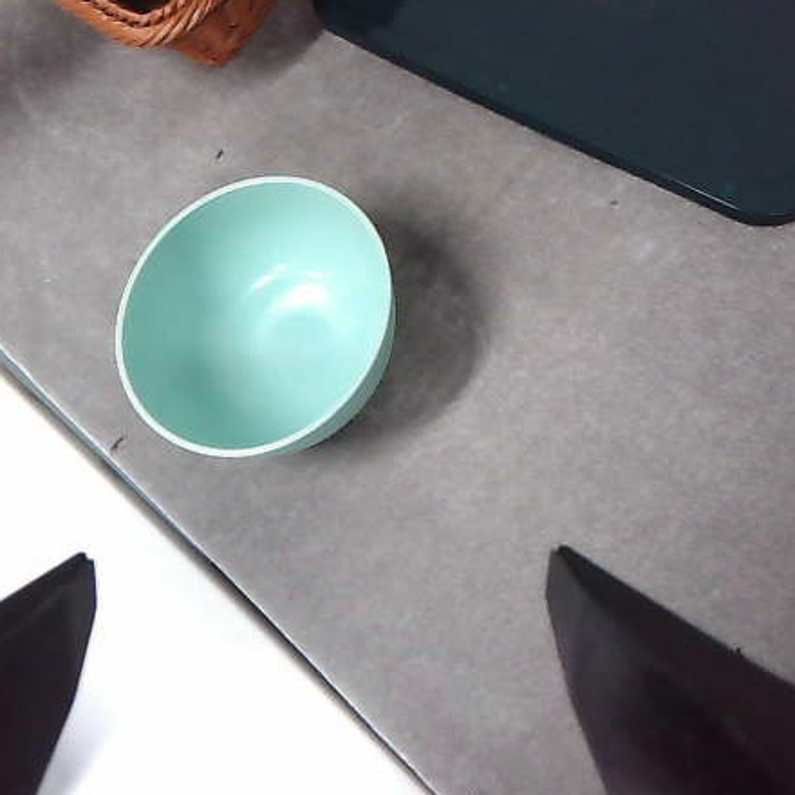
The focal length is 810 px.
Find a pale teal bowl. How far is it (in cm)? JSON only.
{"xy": [257, 311], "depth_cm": 38.3}
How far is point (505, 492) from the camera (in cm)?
32.3
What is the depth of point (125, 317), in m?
0.336
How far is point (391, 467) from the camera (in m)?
0.343
